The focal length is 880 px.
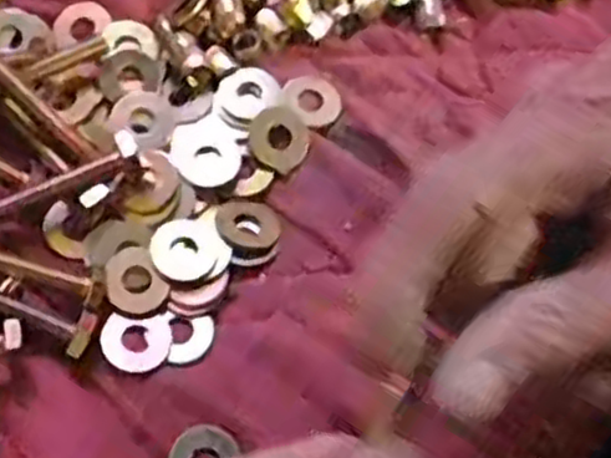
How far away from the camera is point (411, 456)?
22.8 centimetres

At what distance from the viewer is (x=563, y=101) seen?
21.2 centimetres

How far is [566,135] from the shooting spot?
21.1cm

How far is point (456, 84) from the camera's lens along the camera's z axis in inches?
14.87

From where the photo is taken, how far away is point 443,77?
14.93 inches

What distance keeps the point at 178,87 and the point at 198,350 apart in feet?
0.36

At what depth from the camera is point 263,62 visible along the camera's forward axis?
362 millimetres

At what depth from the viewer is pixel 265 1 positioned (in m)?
0.36

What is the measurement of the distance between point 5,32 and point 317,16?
0.13 metres

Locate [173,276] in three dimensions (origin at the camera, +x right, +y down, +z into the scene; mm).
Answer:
(-48, 17, 317)

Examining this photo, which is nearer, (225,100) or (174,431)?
(174,431)

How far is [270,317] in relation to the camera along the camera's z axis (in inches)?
12.69

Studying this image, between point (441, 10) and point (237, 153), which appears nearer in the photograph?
point (237, 153)

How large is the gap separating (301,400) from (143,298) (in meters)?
0.07

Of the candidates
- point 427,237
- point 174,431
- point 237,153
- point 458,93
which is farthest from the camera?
point 458,93

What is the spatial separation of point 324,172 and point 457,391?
153 millimetres

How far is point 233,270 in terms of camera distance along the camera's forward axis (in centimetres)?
32.5

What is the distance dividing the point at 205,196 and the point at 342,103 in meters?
0.07

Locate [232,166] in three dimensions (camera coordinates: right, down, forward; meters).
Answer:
(-0.028, -0.024, 0.338)

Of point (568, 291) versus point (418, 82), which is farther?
point (418, 82)

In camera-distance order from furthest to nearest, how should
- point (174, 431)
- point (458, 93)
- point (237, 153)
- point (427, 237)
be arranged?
point (458, 93) → point (237, 153) → point (174, 431) → point (427, 237)

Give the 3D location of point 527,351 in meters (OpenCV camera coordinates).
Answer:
(0.050, 0.028, 0.210)
